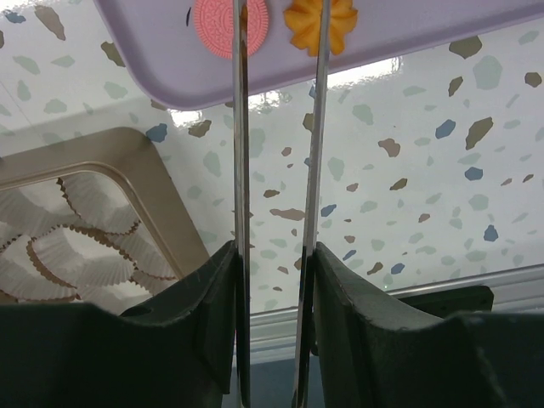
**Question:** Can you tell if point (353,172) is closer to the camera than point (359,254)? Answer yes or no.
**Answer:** yes

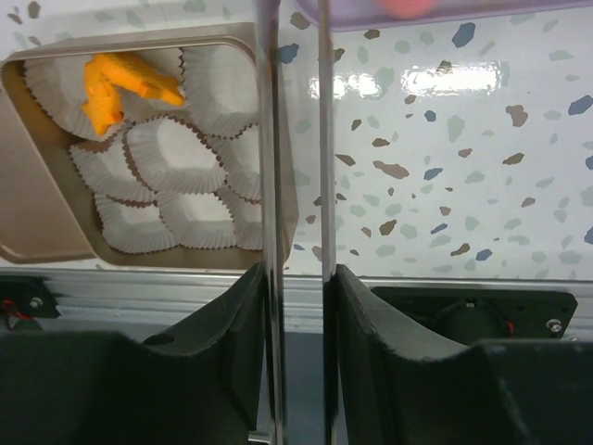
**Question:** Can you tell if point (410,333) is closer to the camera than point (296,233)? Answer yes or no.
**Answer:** yes

